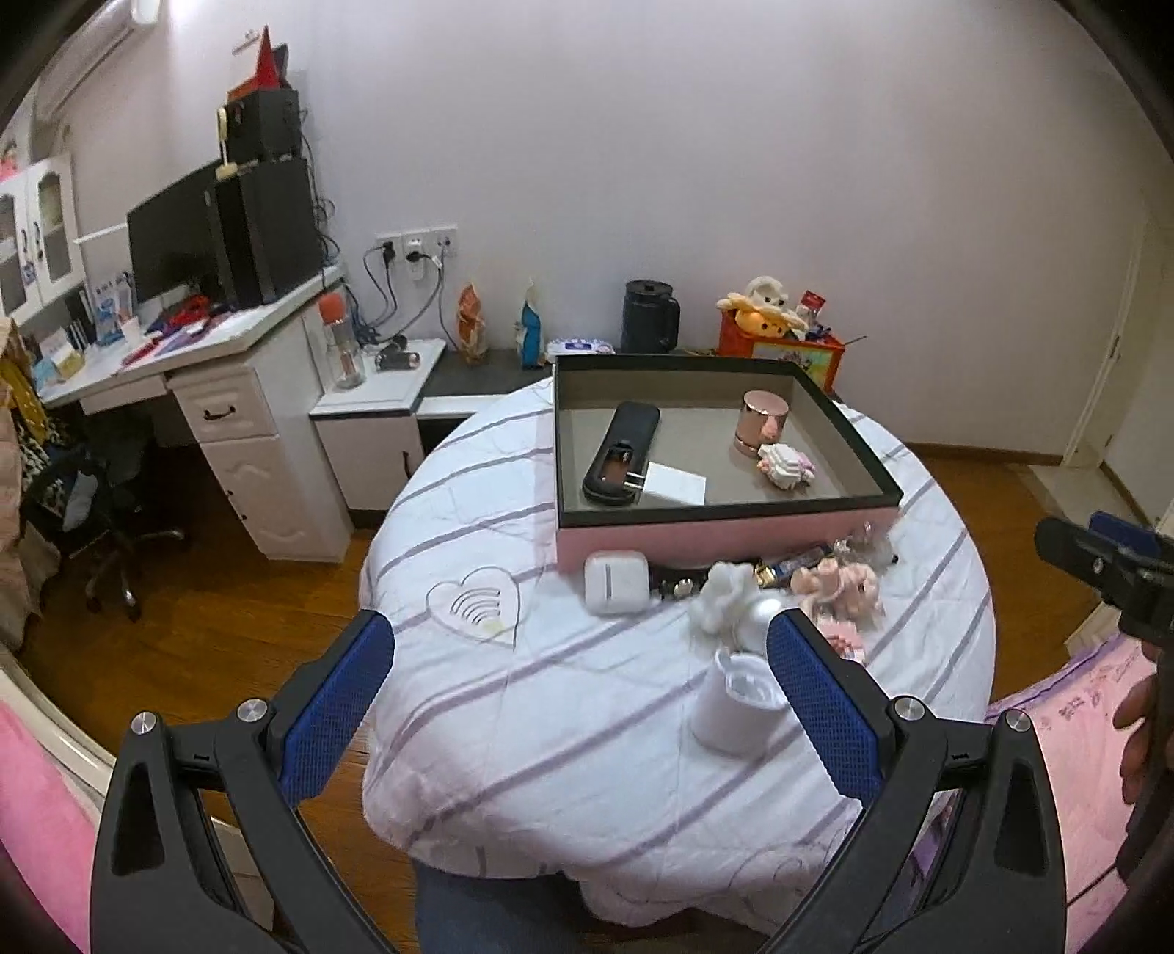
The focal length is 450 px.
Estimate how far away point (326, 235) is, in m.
1.053
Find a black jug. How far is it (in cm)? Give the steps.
Pixel: (650, 329)
Edges: (623, 315), (679, 320)
Apparent span = sqrt((679 - 623)**2 + (320 - 315)**2) = 56 px
Physical span ~ 15.0 cm
Depth = focal length * physical span / apparent span = 450 * 15.0 / 56 = 120.5 cm
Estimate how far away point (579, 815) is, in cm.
19.2
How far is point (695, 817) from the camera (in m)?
0.187
